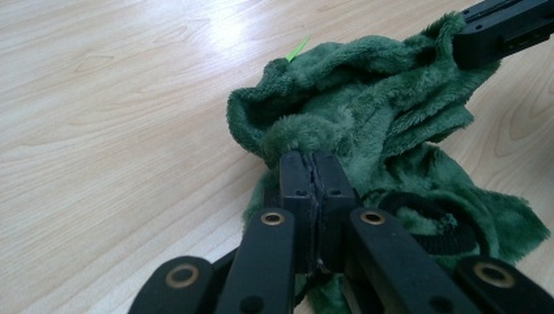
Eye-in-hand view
Is the point at (38, 128) further away from the camera than the plush cloth at (365, 111)?
A. No
B. Yes

B.

Is the point at (263, 97) further away from the camera than the point at (179, 183)?
A. Yes
B. No

B.

Is the point at (425, 64) further away from the camera than the point at (252, 233)?
A. No
B. Yes

B.

Is the point at (477, 236) further away from the camera than the point at (137, 34)?
A. No
B. Yes

A.

